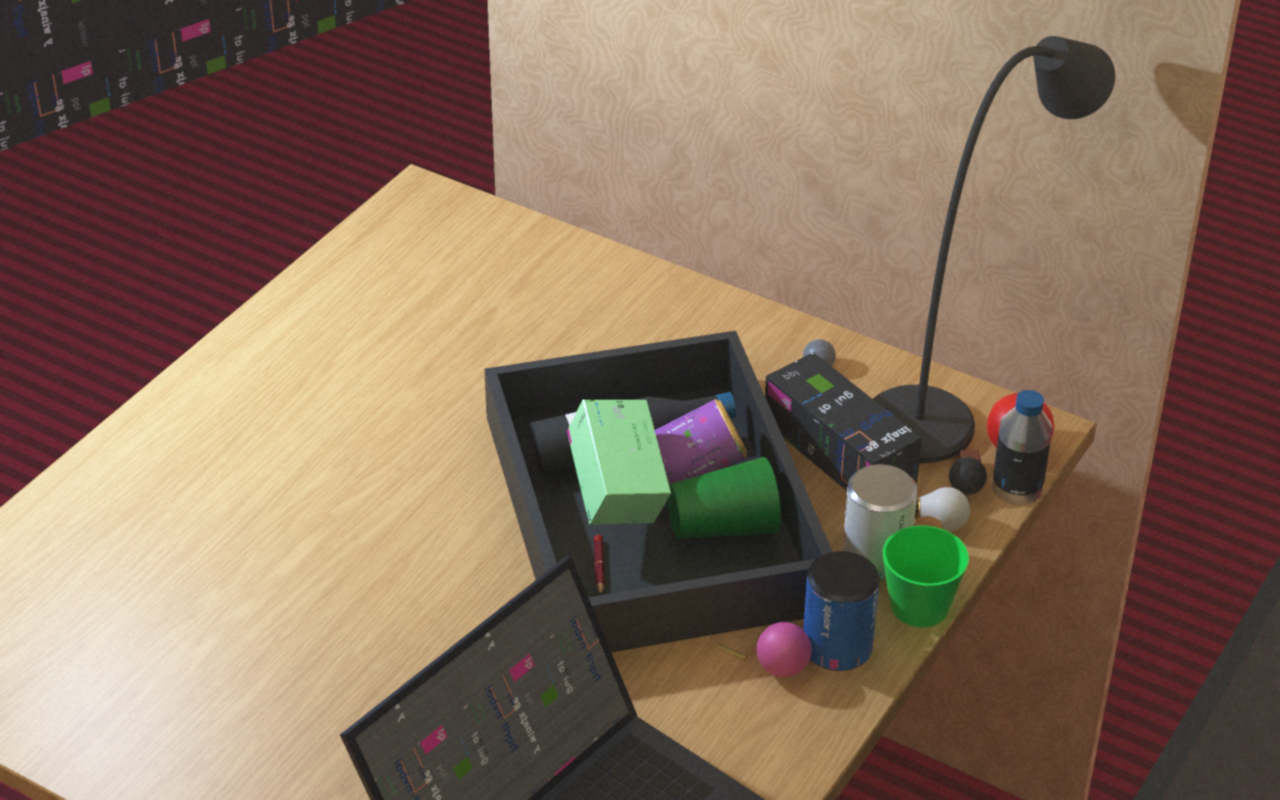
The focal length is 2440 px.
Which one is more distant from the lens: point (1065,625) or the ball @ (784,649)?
That would be point (1065,625).
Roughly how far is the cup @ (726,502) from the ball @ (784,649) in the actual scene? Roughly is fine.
I'd say 0.2m.
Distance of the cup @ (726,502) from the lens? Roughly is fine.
Close to 2.6m.
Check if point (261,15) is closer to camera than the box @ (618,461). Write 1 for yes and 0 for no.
0
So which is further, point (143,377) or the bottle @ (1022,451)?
I think point (143,377).
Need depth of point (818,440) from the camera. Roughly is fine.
2.8m from the camera.
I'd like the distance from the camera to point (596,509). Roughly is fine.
I'd say 2.6m.
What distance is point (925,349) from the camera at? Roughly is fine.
Its depth is about 2.8m.
